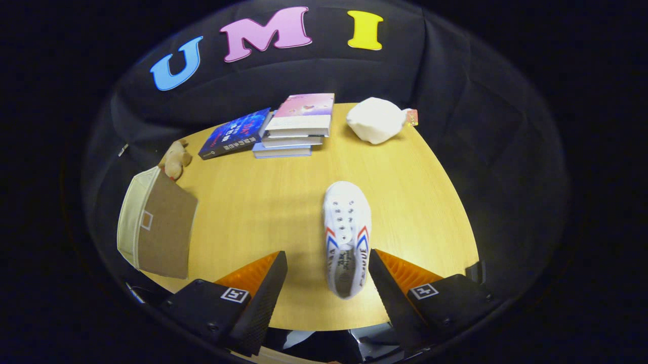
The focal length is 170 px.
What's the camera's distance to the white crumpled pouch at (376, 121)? About 14.2 inches from the camera.
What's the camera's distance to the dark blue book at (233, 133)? About 17.0 inches from the camera.
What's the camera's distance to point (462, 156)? About 23.0 inches from the camera.
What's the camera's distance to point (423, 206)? About 12.4 inches from the camera.
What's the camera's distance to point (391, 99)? About 26.1 inches from the camera.
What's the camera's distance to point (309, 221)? About 12.5 inches from the camera.
